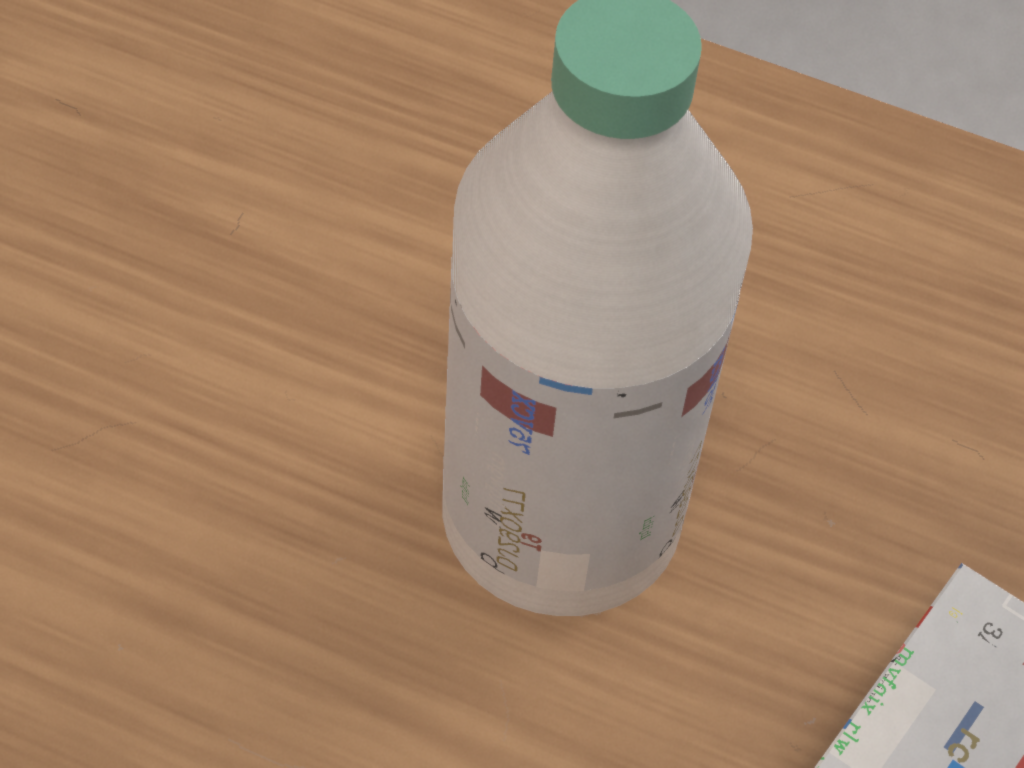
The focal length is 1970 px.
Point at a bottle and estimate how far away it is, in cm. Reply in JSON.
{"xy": [589, 318], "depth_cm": 43.0}
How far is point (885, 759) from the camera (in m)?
0.48
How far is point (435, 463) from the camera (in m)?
0.57
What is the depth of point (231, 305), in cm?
59.5
